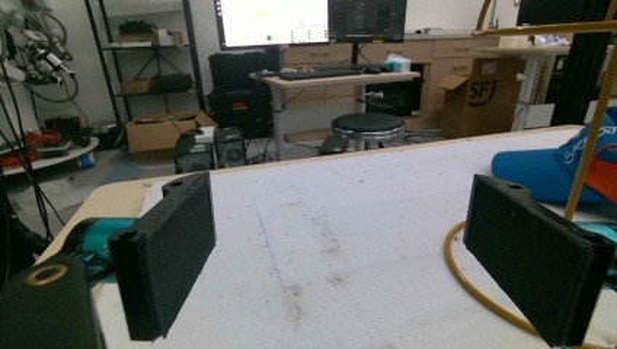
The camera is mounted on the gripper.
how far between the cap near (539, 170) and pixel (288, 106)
approximately 233.1 cm

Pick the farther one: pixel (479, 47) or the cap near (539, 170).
pixel (479, 47)

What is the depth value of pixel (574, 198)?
approximately 22.6 cm

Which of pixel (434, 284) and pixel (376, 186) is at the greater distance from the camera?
pixel (376, 186)

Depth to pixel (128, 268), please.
approximately 6.2 cm

